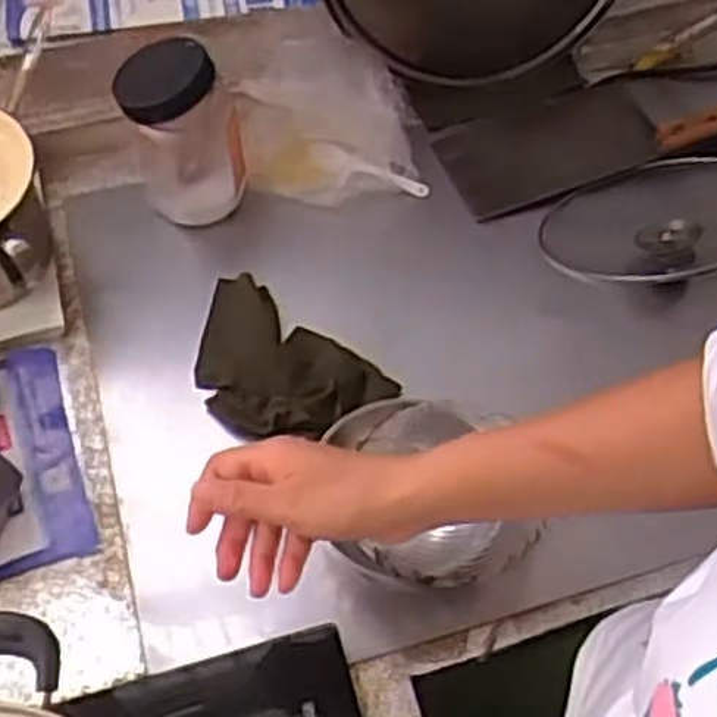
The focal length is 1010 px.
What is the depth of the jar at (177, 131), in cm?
90.2
